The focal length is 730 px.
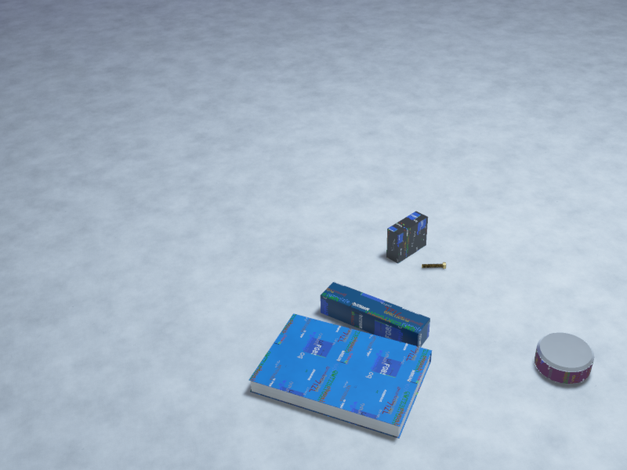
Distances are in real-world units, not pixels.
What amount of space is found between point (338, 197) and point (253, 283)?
0.328m

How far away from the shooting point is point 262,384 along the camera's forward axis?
43.09 inches

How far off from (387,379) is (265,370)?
0.187 meters

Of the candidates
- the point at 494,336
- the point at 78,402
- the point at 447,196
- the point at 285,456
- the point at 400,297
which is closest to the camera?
the point at 285,456

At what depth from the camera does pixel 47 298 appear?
51.79 inches

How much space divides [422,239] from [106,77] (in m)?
1.208

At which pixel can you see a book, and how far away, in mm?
(343, 374), 1106 mm

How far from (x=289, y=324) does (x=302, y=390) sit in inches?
5.79

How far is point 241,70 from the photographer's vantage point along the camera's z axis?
7.074 feet

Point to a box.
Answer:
[374, 315]

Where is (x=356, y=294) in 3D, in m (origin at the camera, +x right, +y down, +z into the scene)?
(0.074, 0.100, 1.234)

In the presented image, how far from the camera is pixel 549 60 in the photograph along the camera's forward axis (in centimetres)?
214.1

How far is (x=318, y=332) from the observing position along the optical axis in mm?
1183

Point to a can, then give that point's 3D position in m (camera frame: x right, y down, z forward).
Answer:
(563, 358), at (0.380, 0.187, 1.106)

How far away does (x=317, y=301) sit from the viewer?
128.5 centimetres

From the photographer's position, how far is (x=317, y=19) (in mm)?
2496

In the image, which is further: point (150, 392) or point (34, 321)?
point (34, 321)

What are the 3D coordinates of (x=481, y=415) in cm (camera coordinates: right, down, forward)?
(24.6, 26.4, 106.5)

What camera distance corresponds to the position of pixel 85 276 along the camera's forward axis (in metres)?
1.367
